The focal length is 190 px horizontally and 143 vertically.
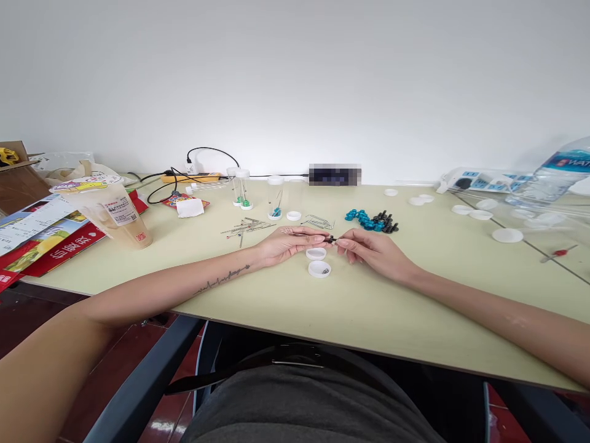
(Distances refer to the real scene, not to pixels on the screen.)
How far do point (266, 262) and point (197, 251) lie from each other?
15.0 cm

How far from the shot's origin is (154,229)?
1.317 ft

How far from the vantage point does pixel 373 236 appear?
31.5 cm

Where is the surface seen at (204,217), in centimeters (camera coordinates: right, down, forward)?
(-22.7, -1.5, 45.6)

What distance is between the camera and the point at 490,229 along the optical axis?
47.7 cm

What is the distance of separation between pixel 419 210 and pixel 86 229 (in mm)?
779

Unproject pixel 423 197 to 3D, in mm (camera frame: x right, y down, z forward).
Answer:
(339, -85, 592)

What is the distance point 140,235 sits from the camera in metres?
0.325

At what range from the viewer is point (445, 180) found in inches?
25.85

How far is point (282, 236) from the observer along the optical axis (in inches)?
12.73

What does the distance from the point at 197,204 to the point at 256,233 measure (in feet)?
0.738

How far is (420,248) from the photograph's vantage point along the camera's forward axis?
16.18 inches

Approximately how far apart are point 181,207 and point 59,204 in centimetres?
24.3

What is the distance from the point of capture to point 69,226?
0.306 metres

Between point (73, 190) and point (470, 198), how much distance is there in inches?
34.74

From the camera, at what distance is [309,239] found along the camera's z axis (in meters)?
0.327

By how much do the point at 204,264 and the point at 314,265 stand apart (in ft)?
0.565

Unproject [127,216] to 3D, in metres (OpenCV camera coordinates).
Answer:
(-0.285, -0.010, 0.287)
